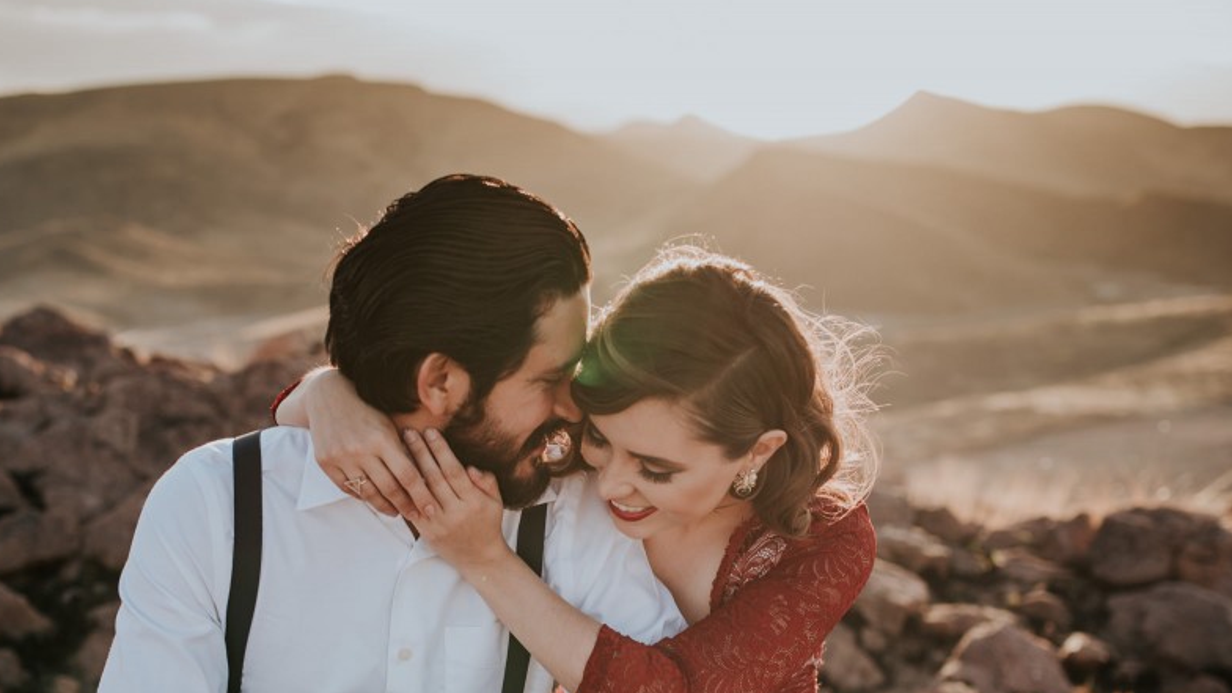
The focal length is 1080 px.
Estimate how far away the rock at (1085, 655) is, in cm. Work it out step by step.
Edges: (1057, 655), (1113, 655)
Real size ≈ 31.2 cm
Apparent size = 1113 - 1057 = 56 px
Distance = focal length · real size / apparent size = 1080 · 31.2 / 56 = 601.7 cm
